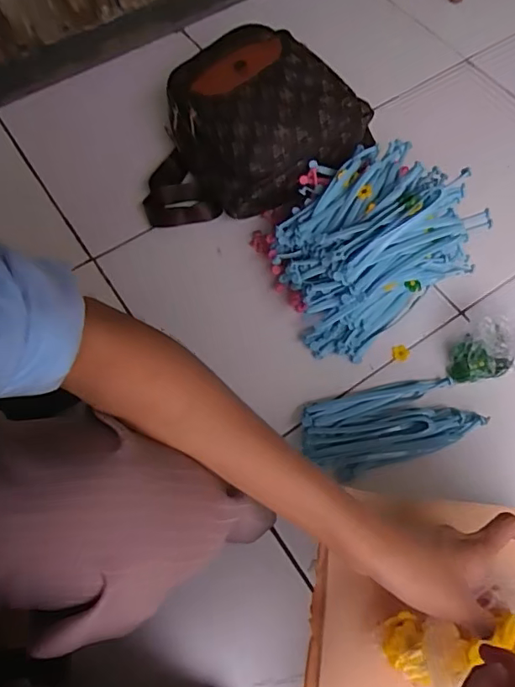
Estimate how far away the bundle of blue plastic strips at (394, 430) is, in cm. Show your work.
Edges: (316, 464), (480, 414)
Physical size ≈ 22.5 cm
Apparent size = √((480 − 316)² + (464 − 414)²) = 171 px
Focal length ≈ 520 px
Depth = focal length × physical size / apparent size = 520 × 22.5 / 171 = 68.4 cm
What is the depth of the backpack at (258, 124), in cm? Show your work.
Edges: (168, 115), (372, 115)
Physical size ≈ 31.9 cm
Apparent size = 372 − 168 = 204 px
Depth = focal length × physical size / apparent size = 520 × 31.9 / 204 = 81.3 cm
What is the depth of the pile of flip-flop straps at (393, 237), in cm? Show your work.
Edges: (299, 305), (469, 170)
Physical size ≈ 30.5 cm
Apparent size = √((469 − 299)² + (305 − 170)²) = 217 px
Depth = focal length × physical size / apparent size = 520 × 30.5 / 217 = 73.1 cm
